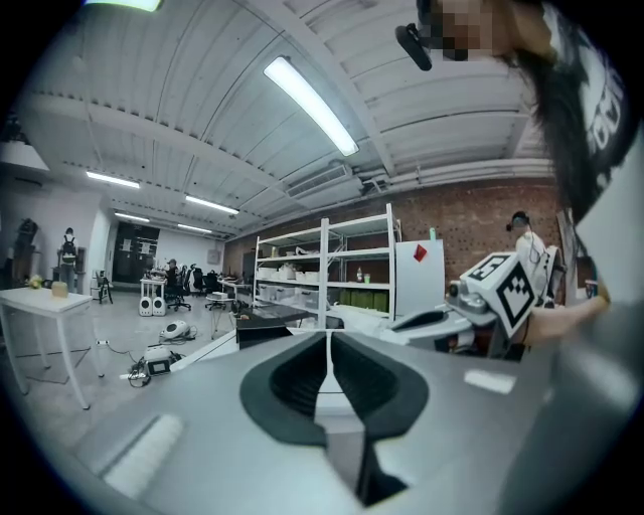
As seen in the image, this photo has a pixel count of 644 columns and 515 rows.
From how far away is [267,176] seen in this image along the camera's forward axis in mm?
2467

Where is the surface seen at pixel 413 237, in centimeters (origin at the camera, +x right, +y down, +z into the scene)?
(133.6, -29.4, 210.0)

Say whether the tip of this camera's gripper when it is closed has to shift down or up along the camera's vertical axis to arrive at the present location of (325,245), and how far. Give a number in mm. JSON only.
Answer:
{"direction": "up", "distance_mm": 222}

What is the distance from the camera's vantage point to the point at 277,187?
105.19 inches

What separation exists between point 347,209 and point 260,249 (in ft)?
7.499

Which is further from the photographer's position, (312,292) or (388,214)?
(312,292)

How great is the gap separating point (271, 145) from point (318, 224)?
1.784 metres

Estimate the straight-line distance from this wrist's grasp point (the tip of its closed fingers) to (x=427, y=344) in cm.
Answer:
11.2

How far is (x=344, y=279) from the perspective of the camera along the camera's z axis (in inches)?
103.84

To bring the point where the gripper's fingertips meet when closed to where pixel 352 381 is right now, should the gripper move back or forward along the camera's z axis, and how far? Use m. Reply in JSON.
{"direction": "back", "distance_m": 0.036}

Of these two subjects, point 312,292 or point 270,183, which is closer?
point 312,292

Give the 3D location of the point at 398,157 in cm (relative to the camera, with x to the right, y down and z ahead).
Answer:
(113.3, -152.6, 193.9)

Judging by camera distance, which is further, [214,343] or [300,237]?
[300,237]

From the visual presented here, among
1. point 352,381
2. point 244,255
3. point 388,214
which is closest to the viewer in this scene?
point 352,381

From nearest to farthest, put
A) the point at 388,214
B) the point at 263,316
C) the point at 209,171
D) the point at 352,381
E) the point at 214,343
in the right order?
1. the point at 352,381
2. the point at 214,343
3. the point at 263,316
4. the point at 388,214
5. the point at 209,171

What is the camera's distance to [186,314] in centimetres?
277.6

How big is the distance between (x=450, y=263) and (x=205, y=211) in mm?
5889

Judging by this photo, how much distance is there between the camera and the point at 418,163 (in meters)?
1.981

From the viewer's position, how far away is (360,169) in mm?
2311

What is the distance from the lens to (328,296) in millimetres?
2321

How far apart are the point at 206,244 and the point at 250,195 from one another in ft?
11.246

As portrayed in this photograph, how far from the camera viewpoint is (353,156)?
204.7 centimetres

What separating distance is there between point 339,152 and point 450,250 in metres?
2.074

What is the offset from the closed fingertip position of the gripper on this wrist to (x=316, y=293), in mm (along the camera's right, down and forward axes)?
(-126, 477, 2089)

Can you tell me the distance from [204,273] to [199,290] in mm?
710

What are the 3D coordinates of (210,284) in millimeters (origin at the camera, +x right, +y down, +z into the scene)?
(-3601, 854, 4132)

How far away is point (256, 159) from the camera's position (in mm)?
2074
